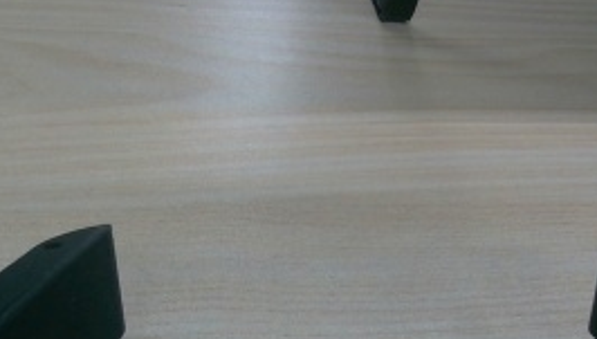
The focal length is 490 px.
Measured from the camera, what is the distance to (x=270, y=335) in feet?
0.35

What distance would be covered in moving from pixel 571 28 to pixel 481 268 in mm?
142

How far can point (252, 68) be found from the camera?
0.17 metres

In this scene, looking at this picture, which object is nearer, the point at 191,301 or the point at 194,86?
the point at 191,301

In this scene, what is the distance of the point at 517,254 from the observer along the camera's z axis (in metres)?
0.13

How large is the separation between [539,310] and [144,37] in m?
0.15

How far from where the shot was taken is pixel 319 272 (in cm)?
12.0

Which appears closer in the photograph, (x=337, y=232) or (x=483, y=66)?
(x=337, y=232)

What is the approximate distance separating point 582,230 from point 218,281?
0.10m

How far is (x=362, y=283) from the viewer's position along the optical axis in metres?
0.12

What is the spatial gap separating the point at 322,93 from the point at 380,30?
1.87 inches

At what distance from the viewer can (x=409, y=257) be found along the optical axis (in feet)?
0.41

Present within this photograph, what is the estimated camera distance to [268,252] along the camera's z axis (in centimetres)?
12.3

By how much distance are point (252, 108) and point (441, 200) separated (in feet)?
0.21

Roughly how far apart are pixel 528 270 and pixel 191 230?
89 mm

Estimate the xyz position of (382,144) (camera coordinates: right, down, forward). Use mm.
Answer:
(26, -8, 152)

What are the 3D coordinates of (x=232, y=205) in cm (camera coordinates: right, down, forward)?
(-1.8, 1.0, 13.2)

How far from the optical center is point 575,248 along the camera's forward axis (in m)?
0.13

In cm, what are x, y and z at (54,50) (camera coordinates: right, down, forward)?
(-8.1, -3.9, 16.6)

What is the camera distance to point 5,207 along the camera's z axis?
0.12 meters

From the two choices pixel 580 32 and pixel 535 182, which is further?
pixel 580 32
